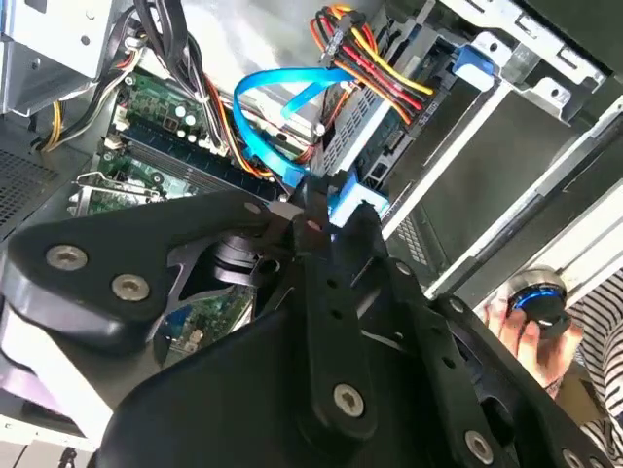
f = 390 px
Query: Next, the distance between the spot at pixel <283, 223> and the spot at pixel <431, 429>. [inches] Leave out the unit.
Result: 2.8
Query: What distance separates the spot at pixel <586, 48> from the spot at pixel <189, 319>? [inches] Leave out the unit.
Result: 16.9
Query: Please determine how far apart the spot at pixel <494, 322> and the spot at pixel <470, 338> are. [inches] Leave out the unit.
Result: 14.6
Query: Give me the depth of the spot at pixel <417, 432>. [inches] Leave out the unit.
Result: 2.8
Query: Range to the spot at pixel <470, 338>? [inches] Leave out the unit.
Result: 4.2
